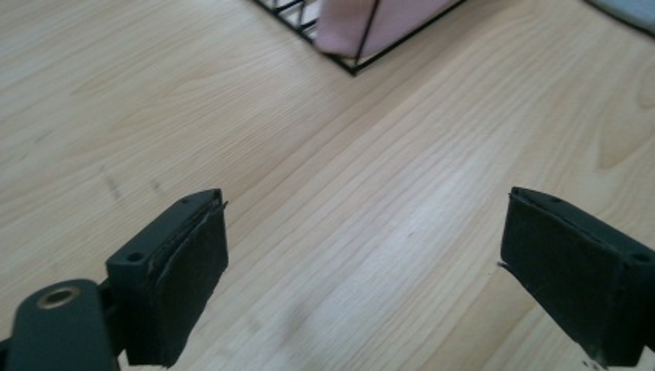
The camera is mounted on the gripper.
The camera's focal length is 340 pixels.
> depth from camera for pixel 243,234
Close to 177 mm.
> Which is at less depth: pixel 261,96 or pixel 215,258?
It's pixel 215,258.
> From the camera, how far is pixel 610,105?
Maybe 201 mm.
> What's the distance to pixel 298,31 from the camera position?
About 253 mm from the camera.
> Measure how far pixel 610,105 and pixel 261,96 are from each other.
roughly 217 mm
> At what distance from the camera does pixel 343,194 appear?
Looks like 184 mm.
> how far away is pixel 118,115 from the camera in this shot
The camera is 227 mm from pixel 118,115.
